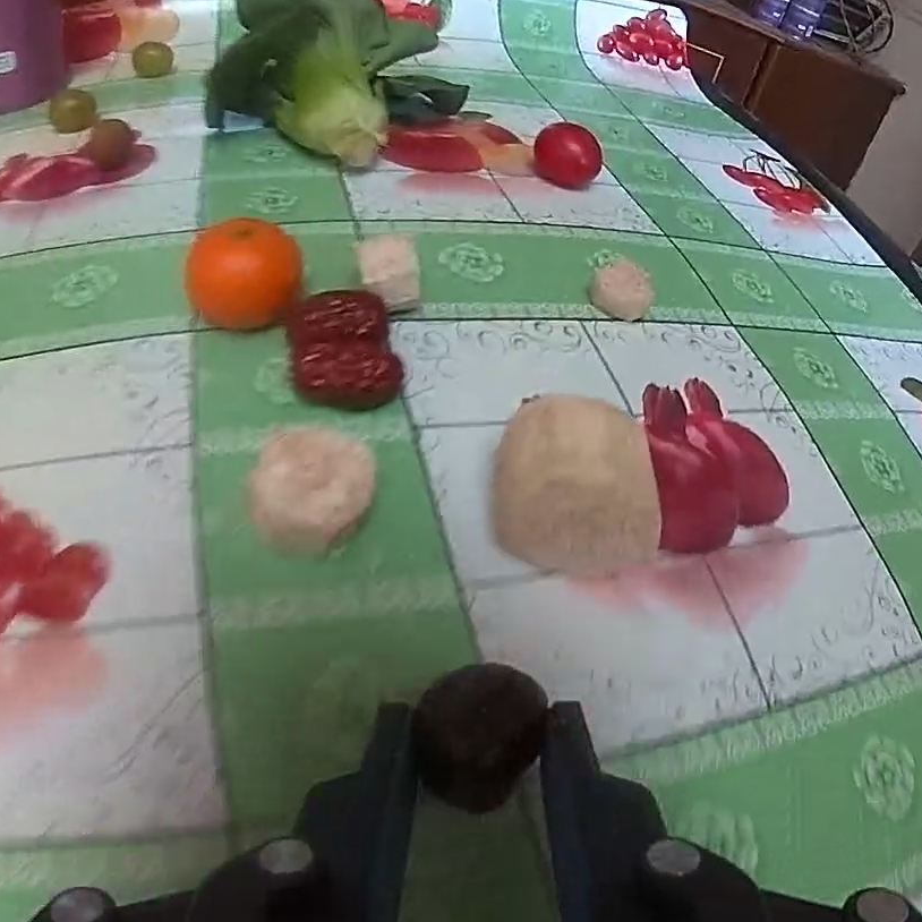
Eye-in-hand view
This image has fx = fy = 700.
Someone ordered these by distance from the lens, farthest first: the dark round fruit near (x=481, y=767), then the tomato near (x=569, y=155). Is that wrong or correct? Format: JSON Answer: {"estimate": "wrong"}
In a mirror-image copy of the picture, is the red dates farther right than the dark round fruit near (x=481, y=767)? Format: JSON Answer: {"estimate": "yes"}
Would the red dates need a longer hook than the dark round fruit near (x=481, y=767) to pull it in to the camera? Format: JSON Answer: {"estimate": "yes"}
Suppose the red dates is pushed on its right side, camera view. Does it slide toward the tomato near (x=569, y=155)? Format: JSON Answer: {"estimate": "no"}
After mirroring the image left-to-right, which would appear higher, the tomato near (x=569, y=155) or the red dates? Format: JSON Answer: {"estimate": "the tomato"}
